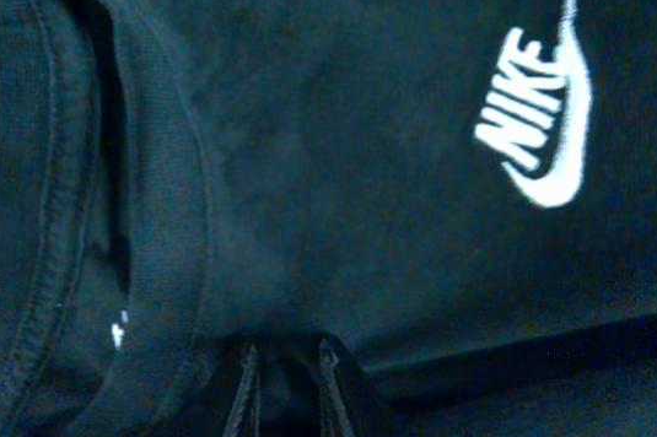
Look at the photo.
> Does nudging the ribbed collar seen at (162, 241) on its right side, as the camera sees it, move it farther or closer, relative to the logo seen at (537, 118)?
farther
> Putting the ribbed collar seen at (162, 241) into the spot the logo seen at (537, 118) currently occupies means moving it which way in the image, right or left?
right
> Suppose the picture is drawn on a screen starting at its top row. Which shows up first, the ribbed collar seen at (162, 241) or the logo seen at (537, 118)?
the logo
